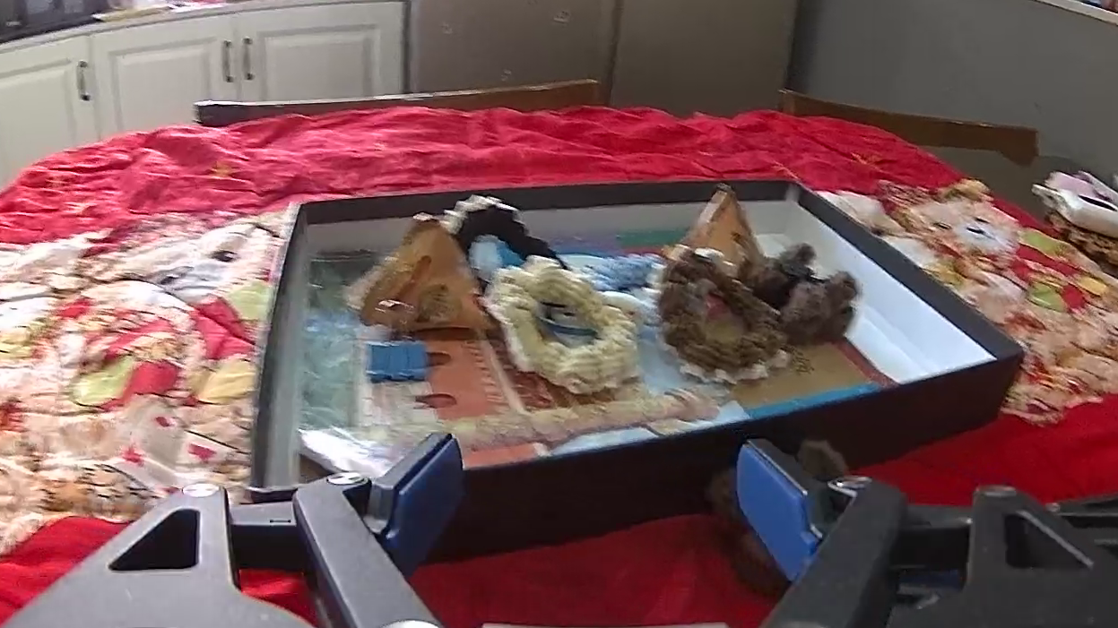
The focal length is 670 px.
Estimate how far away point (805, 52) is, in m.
1.614
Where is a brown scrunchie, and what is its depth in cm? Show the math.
Pixel: (696, 277)
Edge pixels: (663, 277), (761, 362)
Size in pixels = √((761 − 663)² + (362 − 277)²) = 130 px
Real size ≈ 5.8 cm
Distance = focal length × real size / size in pixels = 670 × 5.8 / 130 = 29.9 cm
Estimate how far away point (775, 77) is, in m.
1.608
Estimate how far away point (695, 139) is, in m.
0.626
